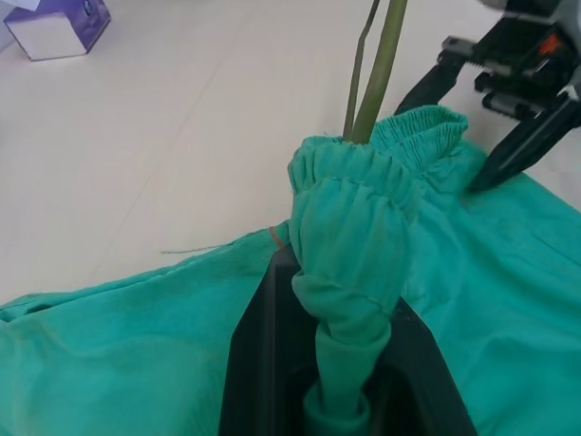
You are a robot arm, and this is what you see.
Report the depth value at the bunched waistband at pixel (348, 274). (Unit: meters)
0.059 meters
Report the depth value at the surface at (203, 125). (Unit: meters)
0.374 meters
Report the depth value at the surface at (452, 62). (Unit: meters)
0.252 meters
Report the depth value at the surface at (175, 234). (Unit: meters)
0.296 meters
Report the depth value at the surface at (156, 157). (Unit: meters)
0.353 meters
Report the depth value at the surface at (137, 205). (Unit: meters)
0.319 meters
